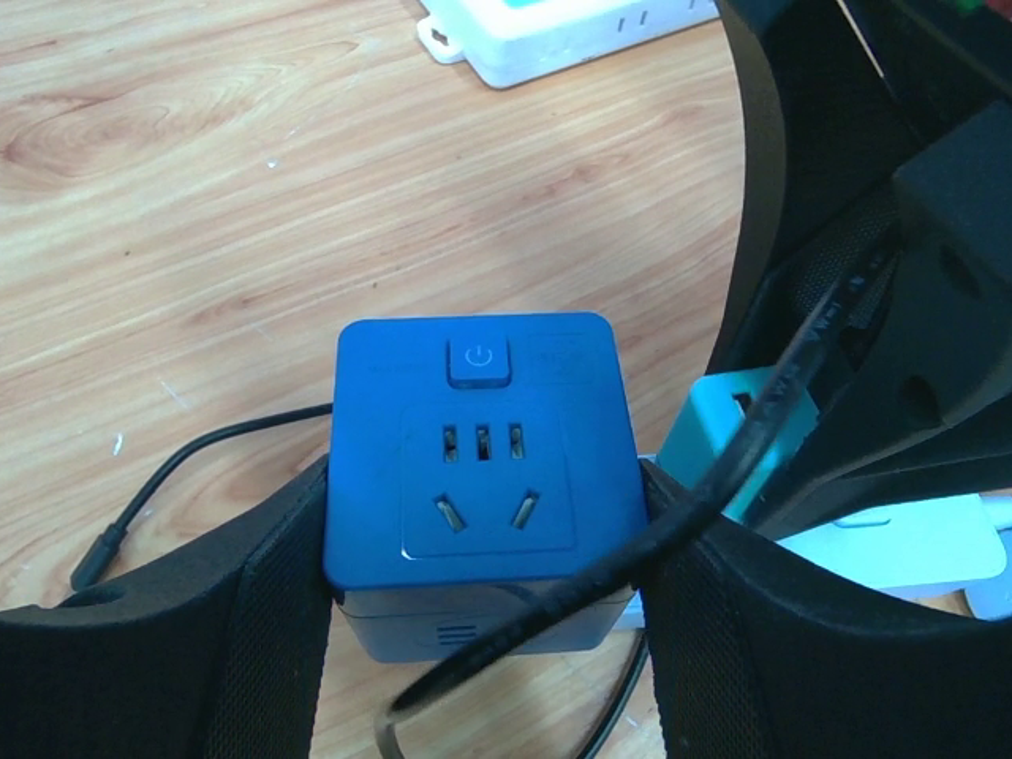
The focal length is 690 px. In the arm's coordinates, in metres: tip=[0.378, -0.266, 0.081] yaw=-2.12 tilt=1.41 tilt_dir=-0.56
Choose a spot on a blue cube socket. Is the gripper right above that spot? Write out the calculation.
Blue cube socket: at (483, 467)
Going straight down, the gripper lands at: (494, 471)
Error right in the picture ≈ -0.003 m
Error up in the picture ≈ -0.009 m
Picture right, in the arm's axes = (cos(yaw), sin(yaw)) = (cos(-2.12), sin(-2.12)) = (-0.522, -0.853)
Picture up, in the arm's axes = (-sin(yaw), cos(yaw)) = (0.853, -0.522)
Move = error right · picture right + error up · picture up = -0.003 · (-0.522, -0.853) + (-0.009) · (0.853, -0.522) = (-0.006, 0.007) m
Target = tip + move = (0.378, -0.266) + (-0.006, 0.007) = (0.372, -0.259) m
Length of the move = √((-0.006)² + 0.007²) = 0.009 m
Lined up (within 0.02 m)? 0.009 < 0.02, so yes
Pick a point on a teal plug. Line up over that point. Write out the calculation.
Teal plug: at (720, 399)
Going straight down, the gripper lands at: (494, 471)
Error right in the picture ≈ 0.050 m
Error up in the picture ≈ 0.016 m
Picture right, in the arm's axes = (cos(yaw), sin(yaw)) = (cos(-2.12), sin(-2.12)) = (-0.522, -0.853)
Picture up, in the arm's axes = (-sin(yaw), cos(yaw)) = (0.853, -0.522)
Move = error right · picture right + error up · picture up = 0.050 · (-0.522, -0.853) + 0.016 · (0.853, -0.522) = (-0.012, -0.051) m
Target = tip + move = (0.378, -0.266) + (-0.012, -0.051) = (0.366, -0.317) m
Length of the move = √((-0.012)² + (-0.051)²) = 0.052 m
Lined up before the move (within 0.02 m)? 0.052 ≥ 0.02, so no
